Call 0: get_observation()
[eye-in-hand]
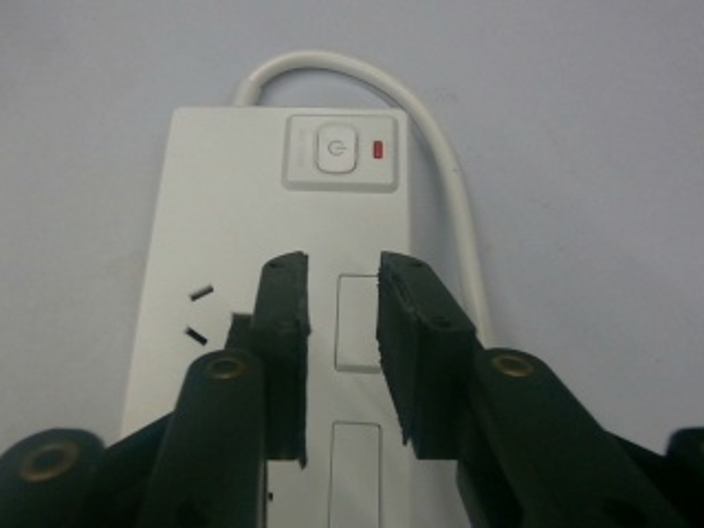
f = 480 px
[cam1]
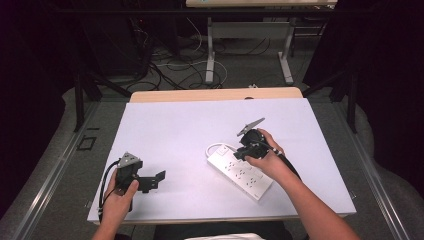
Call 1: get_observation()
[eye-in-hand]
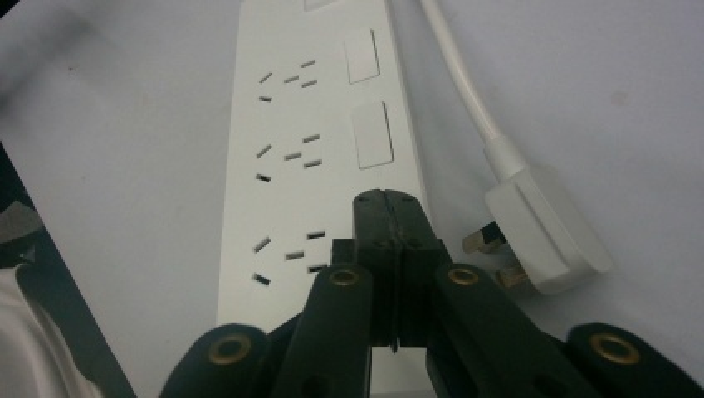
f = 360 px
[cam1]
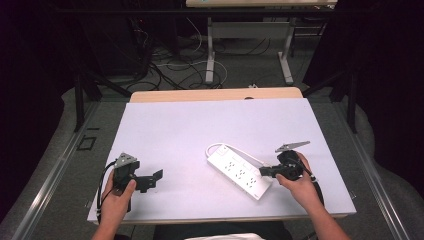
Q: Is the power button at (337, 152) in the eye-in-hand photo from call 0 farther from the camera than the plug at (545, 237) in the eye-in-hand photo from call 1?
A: Yes.
